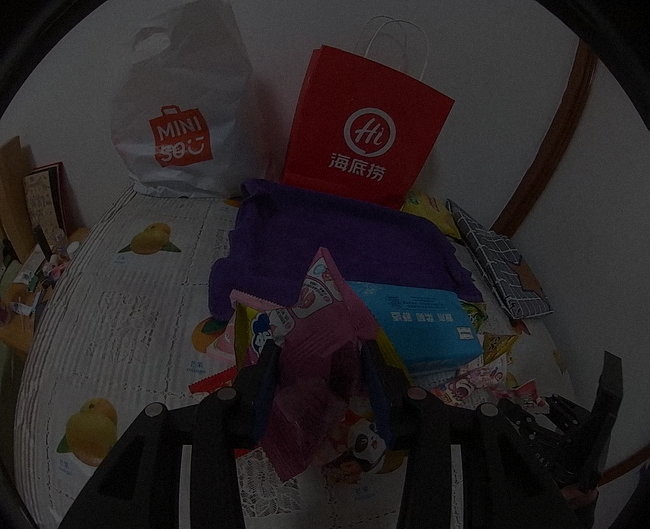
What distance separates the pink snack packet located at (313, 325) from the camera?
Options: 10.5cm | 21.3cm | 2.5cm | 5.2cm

10.5cm

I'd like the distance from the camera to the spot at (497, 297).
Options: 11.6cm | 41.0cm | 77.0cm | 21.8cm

41.0cm

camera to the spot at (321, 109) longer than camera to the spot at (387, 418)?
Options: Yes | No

Yes

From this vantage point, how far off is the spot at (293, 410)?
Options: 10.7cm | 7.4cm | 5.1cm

10.7cm

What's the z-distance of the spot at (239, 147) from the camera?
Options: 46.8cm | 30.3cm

30.3cm

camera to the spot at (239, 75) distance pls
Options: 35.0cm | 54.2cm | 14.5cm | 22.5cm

22.5cm

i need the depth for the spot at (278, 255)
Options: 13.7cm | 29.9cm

29.9cm

